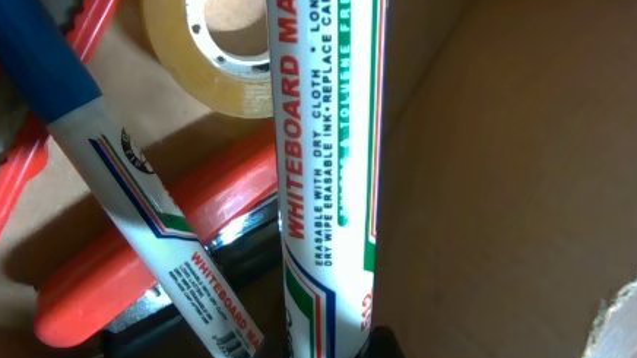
The distance from the camera to the whiteboard marker located at 322,145 is sixty-three millimetres.
A straight line from the whiteboard marker located at 322,145 to the point at 98,195 would be seventy-two millimetres long.
Looking through the camera, the point at 617,167 is about one hundred three millimetres away.
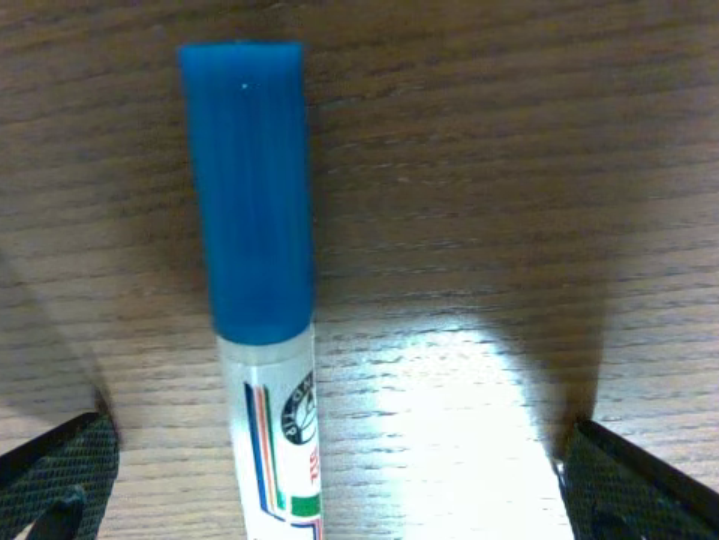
The distance from the camera to the point at 179,159 is sixty-eight millimetres.
A straight line from the blue cap located at 252,203 to the point at 324,165 would be thirteen millimetres long.
Looking through the camera, the blue cap located at 252,203 is about sixty millimetres away.
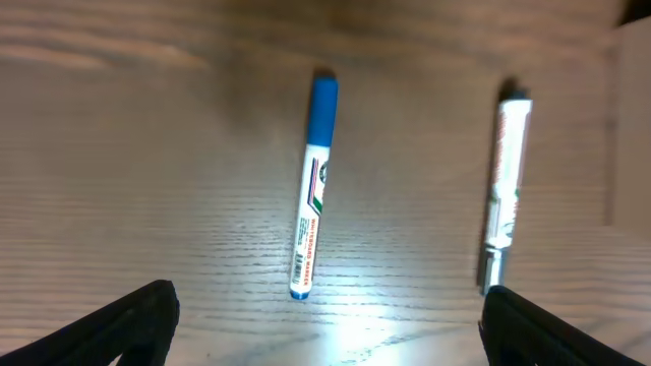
The distance from the camera to the blue marker located at 310,193 is two hundred two millimetres.
A straight line from the blue marker located at 310,193 to the point at 212,17 would be one hundred twenty-two millimetres long.
Looking through the camera, the point at 150,185 is about two hundred fourteen millimetres away.
